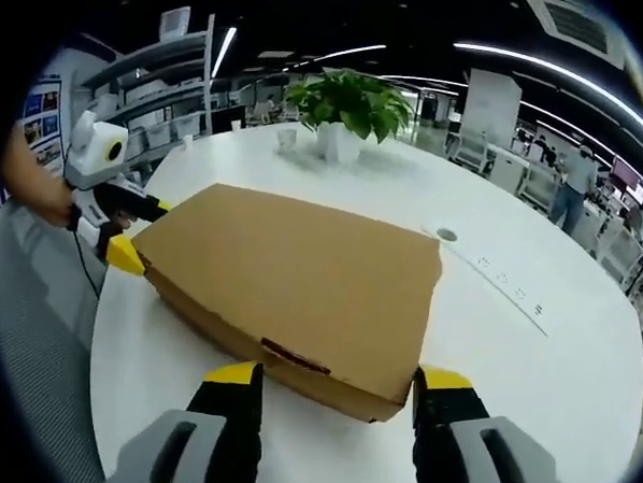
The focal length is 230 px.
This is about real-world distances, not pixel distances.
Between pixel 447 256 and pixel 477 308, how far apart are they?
10.4 centimetres

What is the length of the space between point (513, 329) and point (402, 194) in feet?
1.245

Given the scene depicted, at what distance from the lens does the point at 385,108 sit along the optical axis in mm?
536

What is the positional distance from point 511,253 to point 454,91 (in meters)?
6.113

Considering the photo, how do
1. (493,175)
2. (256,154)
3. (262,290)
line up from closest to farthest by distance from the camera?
(262,290) → (256,154) → (493,175)

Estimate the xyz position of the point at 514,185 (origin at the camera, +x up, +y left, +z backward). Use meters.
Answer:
(0.770, -2.364, -2.012)

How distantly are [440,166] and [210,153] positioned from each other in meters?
0.965

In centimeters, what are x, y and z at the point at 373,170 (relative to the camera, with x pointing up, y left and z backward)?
(20.8, -14.8, -62.7)

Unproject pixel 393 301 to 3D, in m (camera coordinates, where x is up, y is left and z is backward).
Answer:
(-0.035, -0.042, -0.125)

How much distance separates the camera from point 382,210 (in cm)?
42.5

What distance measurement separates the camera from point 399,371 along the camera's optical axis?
8.9 centimetres

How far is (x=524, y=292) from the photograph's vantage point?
248 millimetres

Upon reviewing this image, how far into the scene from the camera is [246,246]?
0.550 feet

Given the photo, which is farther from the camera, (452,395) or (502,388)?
(502,388)

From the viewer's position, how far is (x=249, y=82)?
5.032 metres

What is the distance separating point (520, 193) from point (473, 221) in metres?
2.742

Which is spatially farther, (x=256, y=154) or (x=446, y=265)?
(x=256, y=154)

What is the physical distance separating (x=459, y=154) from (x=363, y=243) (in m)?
3.404

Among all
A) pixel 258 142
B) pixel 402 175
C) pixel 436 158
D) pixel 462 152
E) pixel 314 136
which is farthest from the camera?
pixel 462 152

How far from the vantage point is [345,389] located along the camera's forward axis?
93mm

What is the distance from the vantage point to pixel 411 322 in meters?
0.113

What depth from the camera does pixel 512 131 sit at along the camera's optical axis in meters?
3.202

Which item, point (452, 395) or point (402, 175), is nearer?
point (452, 395)
